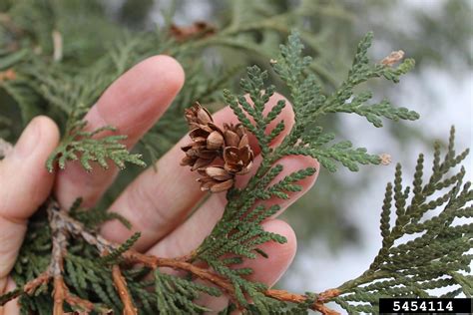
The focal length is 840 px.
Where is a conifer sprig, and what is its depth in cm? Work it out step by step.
Position in the image: (295, 143)
Opposite edges: (218, 272), (369, 33)
Size in the image = √((369 - 218)² + (272 - 33)²) = 283 px
True size ≈ 9.8 cm
Depth = focal length × true size / size in the image = 840 × 9.8 / 283 = 29.1 cm
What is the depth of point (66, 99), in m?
0.37
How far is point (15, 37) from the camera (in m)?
0.43
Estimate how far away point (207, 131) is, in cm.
28.3
